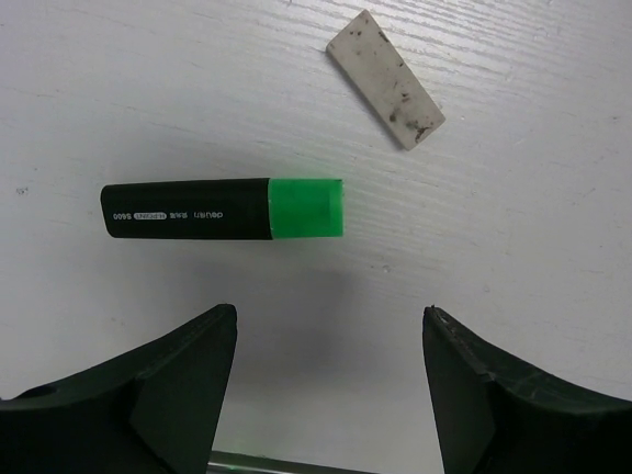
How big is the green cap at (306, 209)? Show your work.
Physical size ≈ 3.1 cm
Endpoints: (269, 209), (341, 209)
Size in pixels = 341 - 269 = 72 px
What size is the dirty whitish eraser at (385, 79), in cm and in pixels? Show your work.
Physical size ≈ 5.4 cm
Endpoints: (344, 28), (429, 134)
Size in pixels = √((429 - 344)² + (134 - 28)²) = 136 px
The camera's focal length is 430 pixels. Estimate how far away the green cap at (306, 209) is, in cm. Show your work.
Distance from the camera = focal length · physical size / size in pixels = 430 · 3.1 / 72 = 18.5 cm
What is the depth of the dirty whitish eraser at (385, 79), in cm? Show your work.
Distance from the camera = focal length · physical size / size in pixels = 430 · 5.4 / 136 = 17.1 cm
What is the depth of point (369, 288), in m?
0.22
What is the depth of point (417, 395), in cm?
24.6
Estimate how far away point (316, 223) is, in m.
0.19
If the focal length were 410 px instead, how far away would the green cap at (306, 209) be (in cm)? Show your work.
Distance from the camera = focal length · physical size / size in pixels = 410 · 3.1 / 72 = 17.7 cm
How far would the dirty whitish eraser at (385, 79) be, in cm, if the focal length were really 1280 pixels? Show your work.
Distance from the camera = focal length · physical size / size in pixels = 1280 · 5.4 / 136 = 50.8 cm
